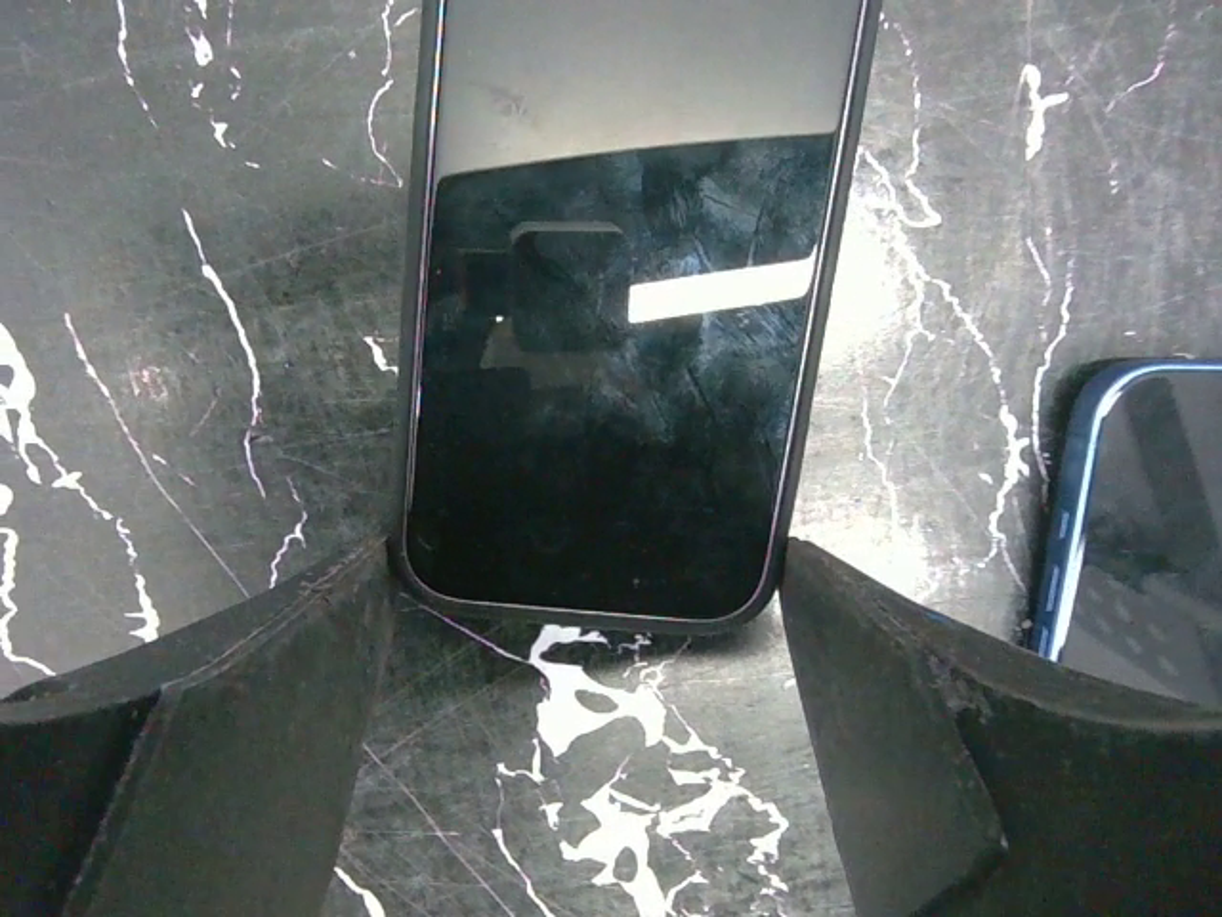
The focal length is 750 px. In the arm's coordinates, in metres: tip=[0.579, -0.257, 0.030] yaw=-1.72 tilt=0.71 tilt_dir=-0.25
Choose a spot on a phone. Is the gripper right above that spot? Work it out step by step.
Phone: pixel (634, 163)
Spot straight below the gripper: (587, 555)
Offset right in the picture ≈ 0.006 m
Offset up in the picture ≈ 0.072 m
Picture right, in the arm's axes = (cos(yaw), sin(yaw)) = (cos(-1.72), sin(-1.72)) = (-0.149, -0.989)
Picture up, in the arm's axes = (-sin(yaw), cos(yaw)) = (0.989, -0.149)
Move = offset right * picture right + offset up * picture up = 0.006 * (-0.149, -0.989) + 0.072 * (0.989, -0.149) = (0.070, -0.017) m
Target = tip + move = (0.579, -0.257) + (0.070, -0.017) = (0.649, -0.274) m
Distance to move = sqrt(0.070^2 + (-0.017)^2) = 0.072 m
Lined up (within 0.02 m)? 0.072 >= 0.02, so no
